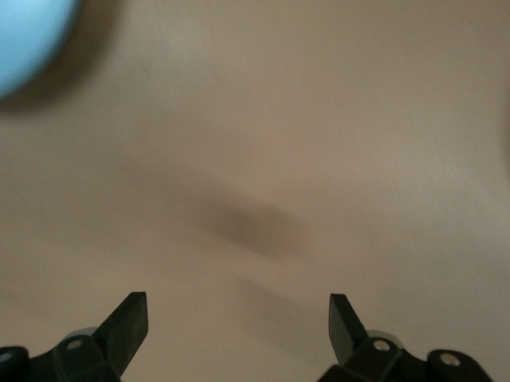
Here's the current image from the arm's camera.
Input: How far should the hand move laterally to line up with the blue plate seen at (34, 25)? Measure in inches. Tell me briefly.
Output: Something like 5.1 inches to the left.
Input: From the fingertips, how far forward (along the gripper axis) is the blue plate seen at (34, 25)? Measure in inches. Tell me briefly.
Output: 1.7 inches in the pointing direction.
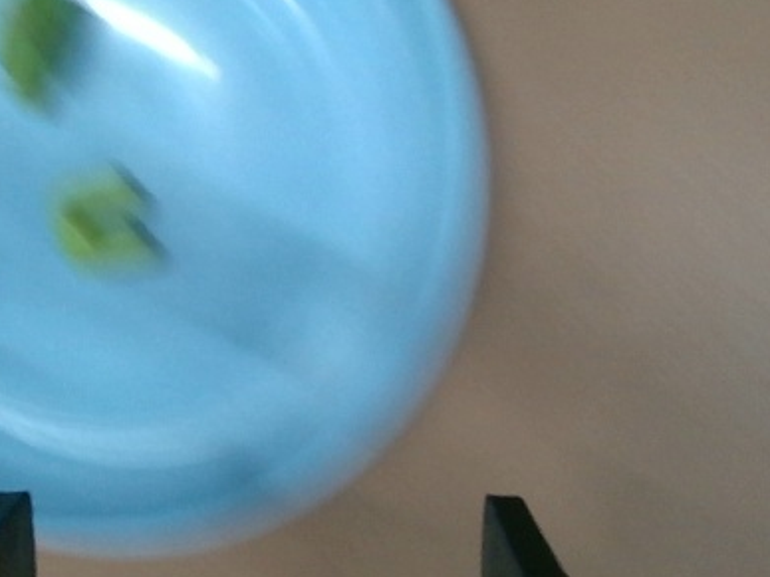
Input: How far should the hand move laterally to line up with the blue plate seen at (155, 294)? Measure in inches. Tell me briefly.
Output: Something like 1.3 inches to the left.
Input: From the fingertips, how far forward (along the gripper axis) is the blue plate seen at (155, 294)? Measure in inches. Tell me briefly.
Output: 2.2 inches in the pointing direction.
